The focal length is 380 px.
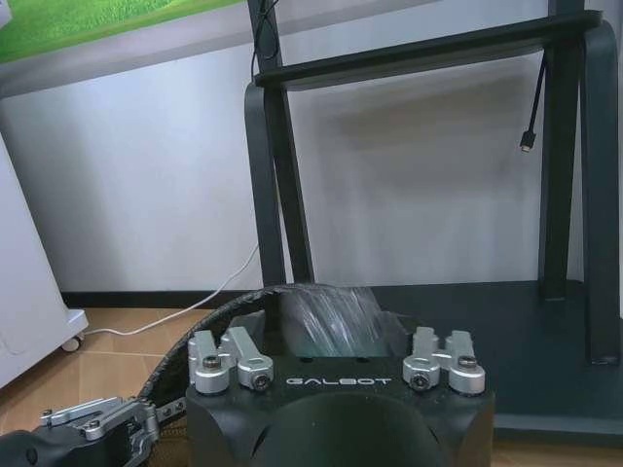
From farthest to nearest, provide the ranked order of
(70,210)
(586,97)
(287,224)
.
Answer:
(70,210)
(287,224)
(586,97)

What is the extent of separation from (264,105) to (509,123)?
51.3 cm

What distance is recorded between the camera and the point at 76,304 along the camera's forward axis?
129.4cm

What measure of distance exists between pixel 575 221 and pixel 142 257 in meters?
1.120

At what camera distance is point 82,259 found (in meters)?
1.231

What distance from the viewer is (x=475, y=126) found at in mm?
808

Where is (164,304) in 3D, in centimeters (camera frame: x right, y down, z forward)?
(-43.9, 21.1, 118.8)

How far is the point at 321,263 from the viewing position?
3.304 feet

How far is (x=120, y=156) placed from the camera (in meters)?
1.065

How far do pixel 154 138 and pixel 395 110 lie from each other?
63.0 centimetres

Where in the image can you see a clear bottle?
[329, 317]

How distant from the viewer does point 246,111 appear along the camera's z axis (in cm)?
66.5

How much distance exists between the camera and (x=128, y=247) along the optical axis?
3.820 ft

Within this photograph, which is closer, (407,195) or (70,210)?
(407,195)

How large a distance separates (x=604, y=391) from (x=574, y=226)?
352 mm

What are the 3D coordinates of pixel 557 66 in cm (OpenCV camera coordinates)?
(42.8, -29.0, 64.5)

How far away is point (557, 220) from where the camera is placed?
2.369 ft

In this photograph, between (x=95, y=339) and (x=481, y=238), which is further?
(x=95, y=339)
